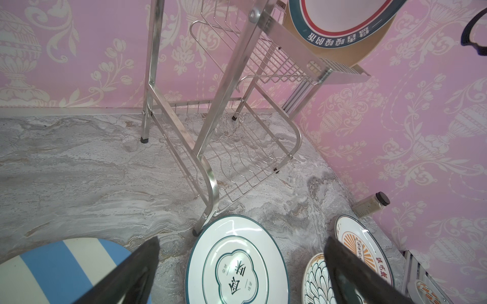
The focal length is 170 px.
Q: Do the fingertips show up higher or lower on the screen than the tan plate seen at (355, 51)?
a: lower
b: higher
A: a
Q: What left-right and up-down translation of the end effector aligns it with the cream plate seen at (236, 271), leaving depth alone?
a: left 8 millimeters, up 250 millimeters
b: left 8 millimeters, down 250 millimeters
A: b
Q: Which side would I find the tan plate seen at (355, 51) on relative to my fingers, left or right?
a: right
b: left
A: a
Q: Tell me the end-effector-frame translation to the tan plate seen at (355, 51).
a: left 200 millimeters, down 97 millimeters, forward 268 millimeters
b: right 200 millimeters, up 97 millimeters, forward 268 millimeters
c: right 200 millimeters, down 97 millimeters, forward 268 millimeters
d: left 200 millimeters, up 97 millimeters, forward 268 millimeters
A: b
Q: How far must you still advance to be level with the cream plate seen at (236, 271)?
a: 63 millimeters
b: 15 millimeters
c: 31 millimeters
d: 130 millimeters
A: d
